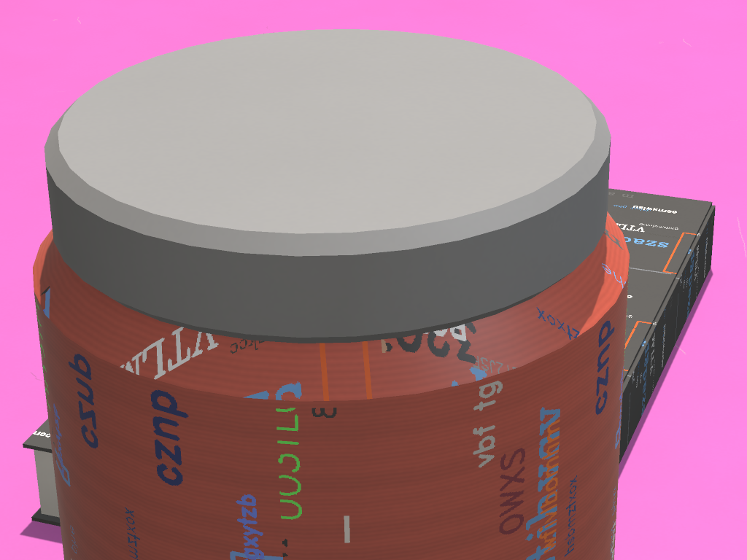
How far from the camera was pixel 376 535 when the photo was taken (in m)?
0.234

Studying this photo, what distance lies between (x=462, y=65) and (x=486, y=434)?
6.3 cm

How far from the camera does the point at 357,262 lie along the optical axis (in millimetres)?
220

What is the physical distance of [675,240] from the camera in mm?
515

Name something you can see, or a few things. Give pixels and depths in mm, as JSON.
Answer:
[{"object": "jar", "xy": [333, 305], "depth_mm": 223}]

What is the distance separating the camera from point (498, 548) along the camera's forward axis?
0.242 m

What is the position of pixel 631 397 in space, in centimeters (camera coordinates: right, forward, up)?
(6.3, 45.5, -2.9)

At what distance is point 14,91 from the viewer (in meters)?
0.685

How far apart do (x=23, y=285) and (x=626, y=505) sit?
0.660ft

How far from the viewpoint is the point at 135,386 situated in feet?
0.763

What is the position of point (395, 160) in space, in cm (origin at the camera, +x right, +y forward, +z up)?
(0.3, 23.9, 1.5)

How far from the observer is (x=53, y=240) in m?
0.250

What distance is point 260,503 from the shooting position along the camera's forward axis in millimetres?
233

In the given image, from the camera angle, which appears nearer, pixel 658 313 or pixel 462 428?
pixel 462 428

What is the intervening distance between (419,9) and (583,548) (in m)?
0.525

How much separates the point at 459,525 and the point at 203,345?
0.132 feet

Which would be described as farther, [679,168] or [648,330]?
[679,168]

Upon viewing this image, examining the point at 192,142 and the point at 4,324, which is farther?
the point at 4,324
